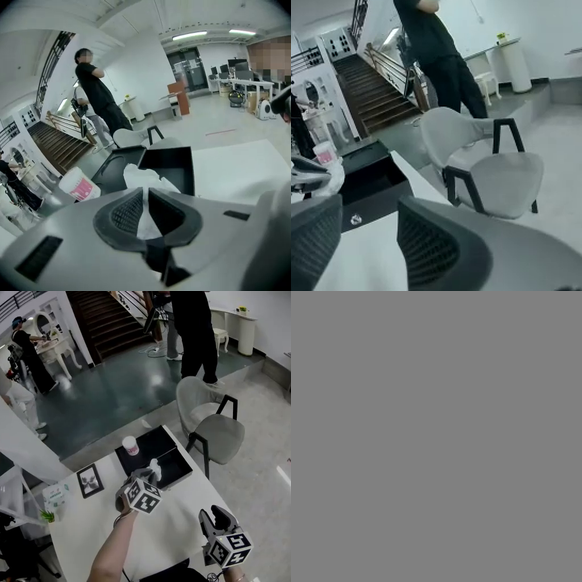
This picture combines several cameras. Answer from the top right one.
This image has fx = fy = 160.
Can you tell how much farther the camera is from point (441, 14) than from the box @ (375, 167)?
[A] 1.70 m
[B] 2.74 m
=> [B]
Checking: how far is point (487, 78) from my camera right now?
[A] 3.40 m
[B] 4.93 m
[C] 2.34 m
=> [C]
If you measured from the camera, would point (417, 95) or point (459, 72) be closer?
[A] point (459, 72)
[B] point (417, 95)
=> [A]
